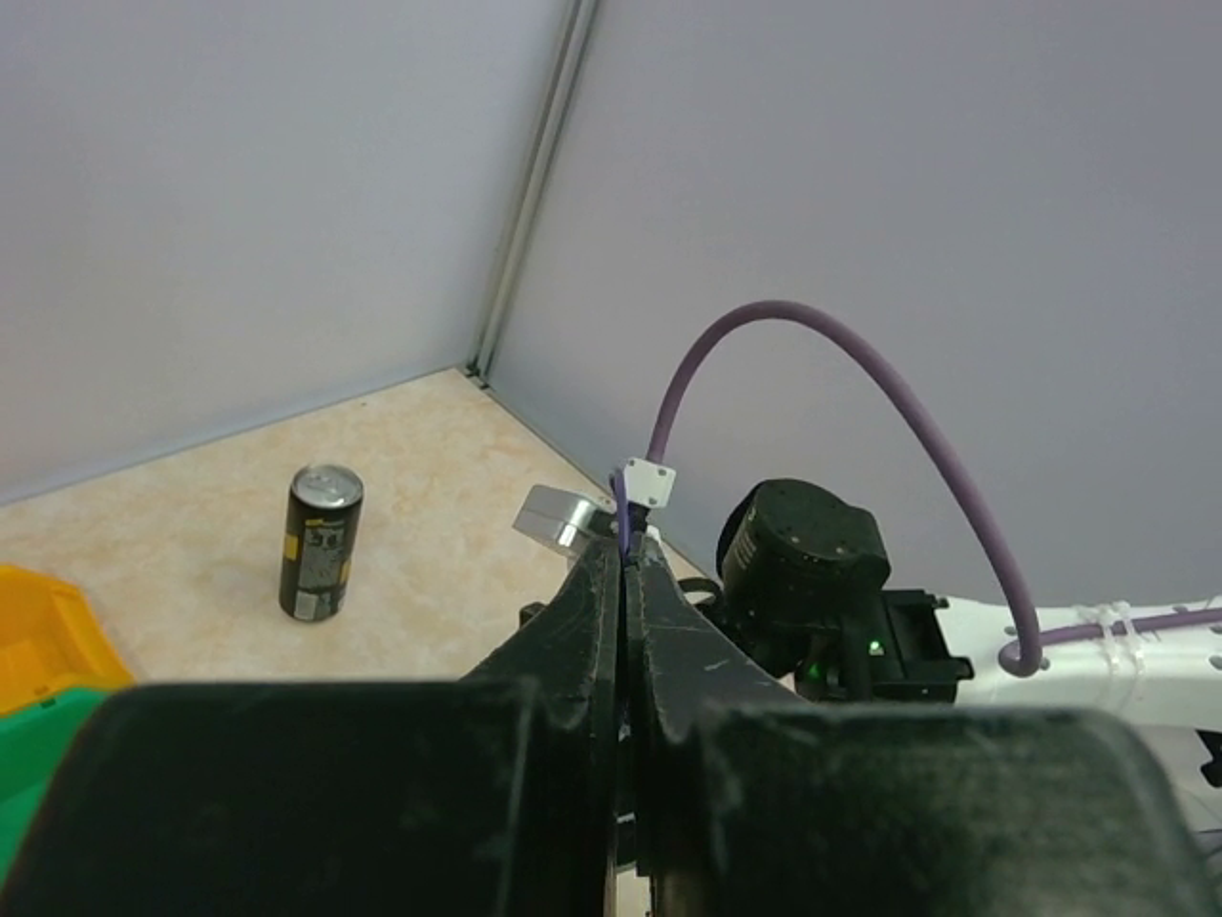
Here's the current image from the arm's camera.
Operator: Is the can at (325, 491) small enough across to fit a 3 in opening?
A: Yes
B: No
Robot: A
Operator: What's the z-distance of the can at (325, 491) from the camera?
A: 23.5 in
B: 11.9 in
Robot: A
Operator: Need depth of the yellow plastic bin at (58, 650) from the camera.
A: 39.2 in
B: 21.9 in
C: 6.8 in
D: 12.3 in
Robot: B
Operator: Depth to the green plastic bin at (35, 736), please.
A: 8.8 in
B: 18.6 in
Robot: B
